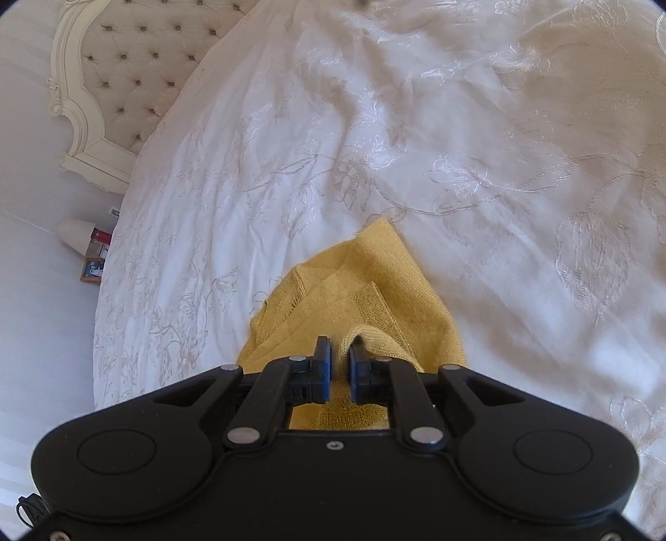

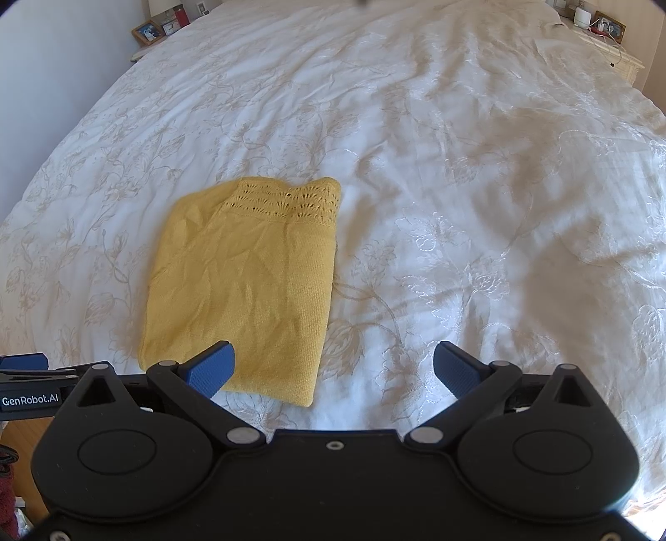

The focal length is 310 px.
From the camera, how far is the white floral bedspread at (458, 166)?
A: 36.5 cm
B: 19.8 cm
A
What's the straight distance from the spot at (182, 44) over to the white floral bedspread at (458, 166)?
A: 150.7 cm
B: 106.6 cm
B
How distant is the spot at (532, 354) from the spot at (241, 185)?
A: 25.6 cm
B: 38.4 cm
B
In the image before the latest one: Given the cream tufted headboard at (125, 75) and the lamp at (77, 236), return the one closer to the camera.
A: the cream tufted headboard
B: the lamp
A
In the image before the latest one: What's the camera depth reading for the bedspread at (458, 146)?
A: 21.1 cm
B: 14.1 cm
A
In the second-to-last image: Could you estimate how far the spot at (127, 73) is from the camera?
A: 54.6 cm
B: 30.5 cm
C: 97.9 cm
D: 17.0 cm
C
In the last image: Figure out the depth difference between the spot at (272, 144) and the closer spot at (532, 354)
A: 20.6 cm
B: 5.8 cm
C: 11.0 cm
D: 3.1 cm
A
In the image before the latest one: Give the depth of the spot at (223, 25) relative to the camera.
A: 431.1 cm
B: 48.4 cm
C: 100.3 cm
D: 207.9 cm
C
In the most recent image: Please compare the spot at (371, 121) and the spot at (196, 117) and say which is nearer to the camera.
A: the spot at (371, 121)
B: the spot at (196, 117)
A
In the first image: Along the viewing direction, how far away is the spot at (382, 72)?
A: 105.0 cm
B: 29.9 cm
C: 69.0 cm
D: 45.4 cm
B
